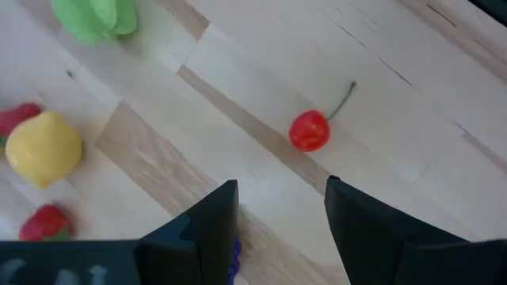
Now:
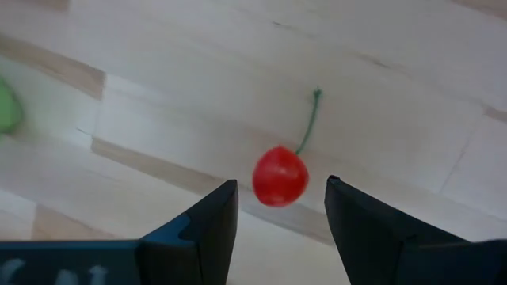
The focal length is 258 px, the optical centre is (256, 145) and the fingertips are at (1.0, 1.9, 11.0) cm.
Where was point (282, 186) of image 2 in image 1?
[312, 134]
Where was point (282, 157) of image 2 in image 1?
[315, 118]
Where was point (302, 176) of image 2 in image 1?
[325, 135]
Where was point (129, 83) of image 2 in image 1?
[224, 35]
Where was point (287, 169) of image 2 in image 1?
[317, 127]
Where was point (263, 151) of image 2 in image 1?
[302, 111]
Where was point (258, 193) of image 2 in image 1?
[292, 135]
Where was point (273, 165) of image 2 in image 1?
[308, 121]
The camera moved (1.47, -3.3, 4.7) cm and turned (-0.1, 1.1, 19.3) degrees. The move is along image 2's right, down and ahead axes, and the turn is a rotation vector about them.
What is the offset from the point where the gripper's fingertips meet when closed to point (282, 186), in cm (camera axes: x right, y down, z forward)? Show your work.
Match in image 1: (312, 134)
Lens distortion: small
With the camera's turn undone = (312, 134) rotated by (0.1, -1.1, -19.3) degrees = (300, 117)
Shift in y = 117 - 186 = -69 px
Pixels from centre = 117 - 145 = -28 px
Depth = (focal length * move down - pixels from centre * move ahead) / shift = (258 * (-3.3) - (-28) * 4.7) / (-69) = (-851.4 - (-131.6)) / (-69) = -719.8 / (-69) = 10.4 cm
Right of the camera = (x - centre x) * depth / focal length = (282 - 256) * 10.4 / 258 = 1.0 cm
Down from the camera = (y - centre y) * depth / focal length = (186 - 145) * 10.4 / 258 = 1.7 cm
Offset = (right, down, depth) - fingertips = (1.0, 1.7, 10.4) - (1.0, 1.9, 11.0) = (0.0, -0.2, -0.6) cm
Is that point where the fingertips would close? yes
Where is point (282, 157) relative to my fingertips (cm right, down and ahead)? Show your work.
Match in image 1: (315, 118)
Lens distortion: small
With the camera's turn undone = (315, 118) rotated by (0.1, -1.1, -19.3) degrees = (298, 101)
Shift in y = 101 - 157 = -56 px
Pixels from centre = 101 - 145 = -44 px
Depth = (focal length * move down - pixels from centre * move ahead) / shift = (258 * (-3.3) - (-44) * 4.7) / (-56) = (-851.4 - (-206.8)) / (-56) = -644.6 / (-56) = 11.5 cm
Right of the camera = (x - centre x) * depth / focal length = (282 - 256) * 11.5 / 258 = 1.2 cm
Down from the camera = (y - centre y) * depth / focal length = (157 - 145) * 11.5 / 258 = 0.5 cm
Offset = (right, down, depth) - fingertips = (1.2, 0.5, 11.5) - (1.0, 1.9, 11.0) = (0.2, -1.4, 0.5) cm
Is that point where the fingertips would close? maybe
